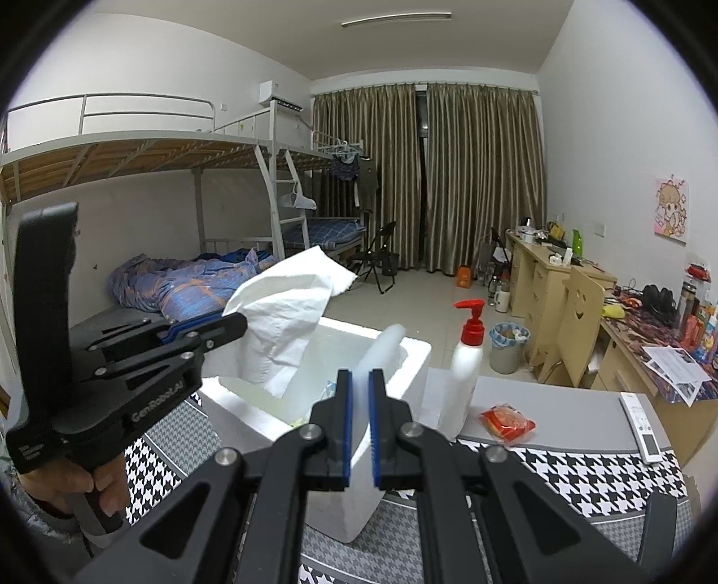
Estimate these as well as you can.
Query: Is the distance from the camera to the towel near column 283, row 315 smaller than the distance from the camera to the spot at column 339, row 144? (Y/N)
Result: Y
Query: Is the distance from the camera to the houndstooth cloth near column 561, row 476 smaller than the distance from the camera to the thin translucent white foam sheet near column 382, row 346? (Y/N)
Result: N
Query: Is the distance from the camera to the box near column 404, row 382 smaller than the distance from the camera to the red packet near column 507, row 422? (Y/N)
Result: Y
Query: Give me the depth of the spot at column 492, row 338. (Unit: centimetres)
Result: 159.5
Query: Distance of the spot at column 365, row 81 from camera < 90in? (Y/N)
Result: N
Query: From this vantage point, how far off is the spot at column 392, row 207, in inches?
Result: 143.2
